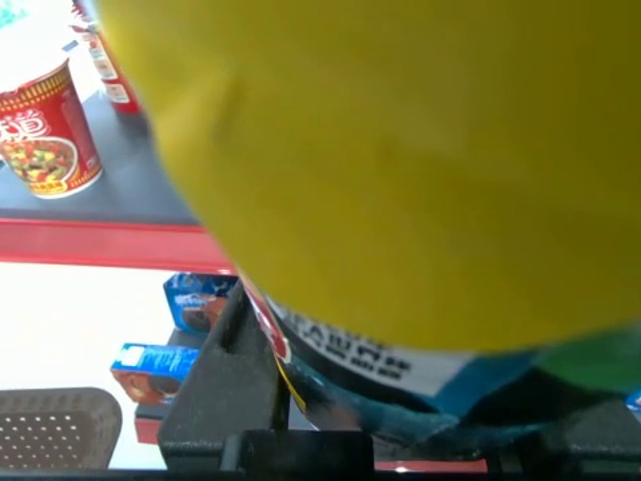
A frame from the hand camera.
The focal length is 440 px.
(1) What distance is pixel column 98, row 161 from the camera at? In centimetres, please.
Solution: 40.9 centimetres
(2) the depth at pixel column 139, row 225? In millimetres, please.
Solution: 362 millimetres
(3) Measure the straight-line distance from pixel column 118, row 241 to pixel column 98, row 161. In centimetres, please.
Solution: 9.0 centimetres
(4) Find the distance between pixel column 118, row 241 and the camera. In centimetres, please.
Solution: 37.0 centimetres
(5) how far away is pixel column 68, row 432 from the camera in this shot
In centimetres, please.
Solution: 30.8 centimetres
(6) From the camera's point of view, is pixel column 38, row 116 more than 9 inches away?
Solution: yes
